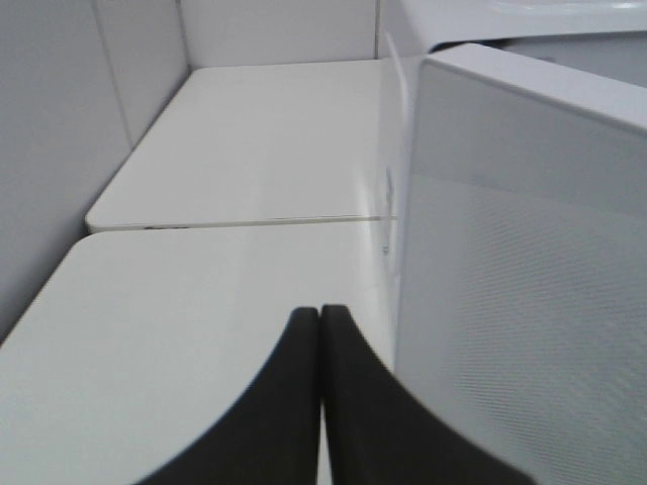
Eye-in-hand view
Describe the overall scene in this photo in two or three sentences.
The view is filled with plain, flat surfaces in white and pale grey, separated by thin, straight seams. A large grey panel stands on the right, and a dark, pointed shape, probably part of the gripper, rises from the bottom edge.

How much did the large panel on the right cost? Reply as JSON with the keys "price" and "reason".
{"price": null, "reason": "The photo does not show what the panel cost, so I can't tell."}

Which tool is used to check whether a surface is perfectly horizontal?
A spirit level

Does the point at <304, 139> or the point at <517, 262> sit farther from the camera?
the point at <304, 139>

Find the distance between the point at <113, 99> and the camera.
~74.6 cm

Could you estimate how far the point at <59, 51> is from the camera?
~61.3 cm

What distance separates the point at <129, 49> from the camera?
~80.9 cm

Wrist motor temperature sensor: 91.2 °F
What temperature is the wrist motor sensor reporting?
The wrist motor sensor reports 91.2 °F.

